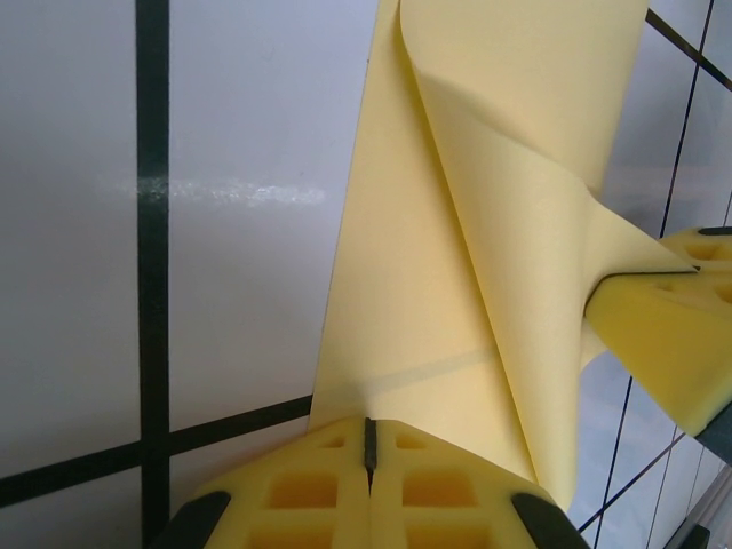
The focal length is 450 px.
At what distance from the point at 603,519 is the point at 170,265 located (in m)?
0.242

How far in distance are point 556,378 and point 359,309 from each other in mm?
56

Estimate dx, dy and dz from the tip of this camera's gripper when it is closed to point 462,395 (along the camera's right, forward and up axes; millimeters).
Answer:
(24, 21, 4)

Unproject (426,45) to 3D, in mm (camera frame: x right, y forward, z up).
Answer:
(12, 84, 43)

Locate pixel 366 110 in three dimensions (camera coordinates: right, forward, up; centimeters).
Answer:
(0.0, 7.8, 2.9)

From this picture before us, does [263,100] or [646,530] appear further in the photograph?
[646,530]

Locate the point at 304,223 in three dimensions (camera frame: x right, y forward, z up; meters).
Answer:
(-0.010, 0.075, 0.009)

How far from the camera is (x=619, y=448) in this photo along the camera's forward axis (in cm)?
21.1

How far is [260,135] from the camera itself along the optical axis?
0.220ft

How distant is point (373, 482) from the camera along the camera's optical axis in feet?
0.218

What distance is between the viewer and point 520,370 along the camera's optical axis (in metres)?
0.110

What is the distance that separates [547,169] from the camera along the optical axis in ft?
0.270

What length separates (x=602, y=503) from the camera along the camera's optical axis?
0.692ft

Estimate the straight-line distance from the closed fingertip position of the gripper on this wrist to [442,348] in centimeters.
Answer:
2.7

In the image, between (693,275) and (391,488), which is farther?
(693,275)

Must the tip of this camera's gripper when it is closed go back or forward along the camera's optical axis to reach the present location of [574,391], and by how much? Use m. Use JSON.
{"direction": "forward", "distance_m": 0.023}

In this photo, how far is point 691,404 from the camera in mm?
107

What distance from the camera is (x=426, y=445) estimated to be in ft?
0.256

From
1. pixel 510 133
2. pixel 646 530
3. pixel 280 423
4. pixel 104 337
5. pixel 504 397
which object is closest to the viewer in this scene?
pixel 104 337

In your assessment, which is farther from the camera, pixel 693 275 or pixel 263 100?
pixel 693 275

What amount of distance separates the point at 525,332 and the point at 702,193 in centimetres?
17.6

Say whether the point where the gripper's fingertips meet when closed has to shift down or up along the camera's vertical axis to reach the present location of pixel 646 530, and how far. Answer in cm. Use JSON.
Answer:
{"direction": "down", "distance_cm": 12.5}

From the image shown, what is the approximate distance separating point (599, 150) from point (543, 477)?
100mm

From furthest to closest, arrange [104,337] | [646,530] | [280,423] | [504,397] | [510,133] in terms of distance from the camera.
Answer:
[646,530] → [504,397] → [510,133] → [280,423] → [104,337]

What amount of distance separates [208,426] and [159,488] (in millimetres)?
11

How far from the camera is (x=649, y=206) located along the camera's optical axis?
0.564 feet
